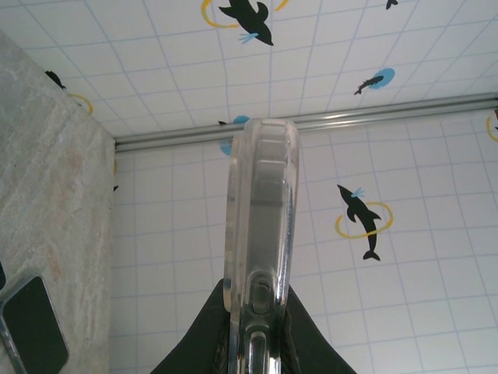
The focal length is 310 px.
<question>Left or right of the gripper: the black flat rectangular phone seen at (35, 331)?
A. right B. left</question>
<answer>B. left</answer>
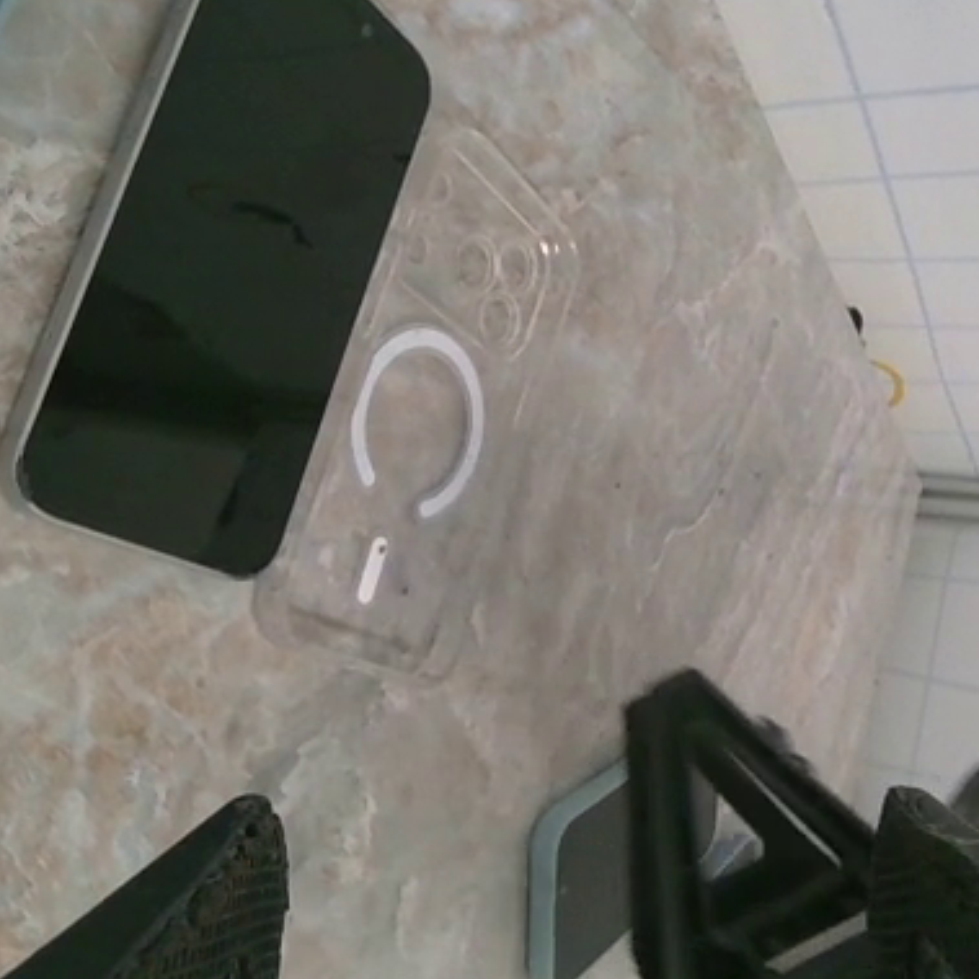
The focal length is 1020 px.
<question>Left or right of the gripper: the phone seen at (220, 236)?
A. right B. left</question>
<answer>B. left</answer>
